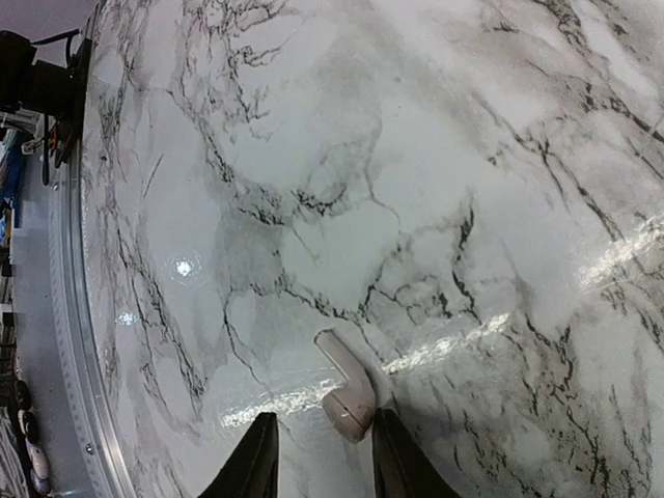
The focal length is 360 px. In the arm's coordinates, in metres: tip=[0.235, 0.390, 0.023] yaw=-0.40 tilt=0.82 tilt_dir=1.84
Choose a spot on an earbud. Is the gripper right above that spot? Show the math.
Earbud: at (349, 405)
Spot straight below the gripper: (339, 421)
Offset right in the image ~ 0.003 m
Offset up in the image ~ 0.006 m
Image right, in the arm's axes = (cos(yaw), sin(yaw)) = (cos(-0.40), sin(-0.40)) = (0.921, -0.389)
Image up, in the arm's axes = (-sin(yaw), cos(yaw)) = (0.389, 0.921)
Move = offset right * image right + offset up * image up = 0.003 * (0.921, -0.389) + 0.006 * (0.389, 0.921) = (0.005, 0.004) m
Goal = tip + move = (0.235, 0.390) + (0.005, 0.004) = (0.240, 0.394) m
Length of the move = sqrt(0.005**2 + 0.004**2) = 0.006 m
Lined up (within 0.02 m)? 0.006 < 0.02, so yes
